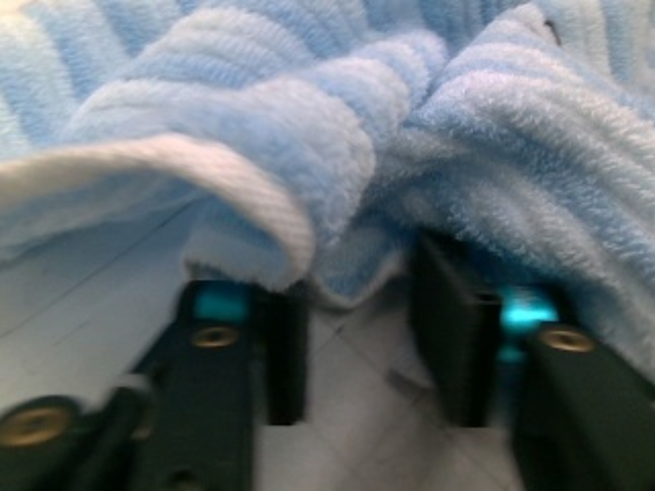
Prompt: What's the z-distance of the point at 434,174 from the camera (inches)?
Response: around 3.4 inches

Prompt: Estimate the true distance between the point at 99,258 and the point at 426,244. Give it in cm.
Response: around 8.7 centimetres

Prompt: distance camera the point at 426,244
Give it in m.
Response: around 0.087 metres

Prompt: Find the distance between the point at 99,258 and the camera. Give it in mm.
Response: around 119 millimetres

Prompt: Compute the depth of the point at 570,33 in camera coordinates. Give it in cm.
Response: around 11.4 centimetres

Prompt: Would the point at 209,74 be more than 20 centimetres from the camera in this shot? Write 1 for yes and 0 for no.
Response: 0

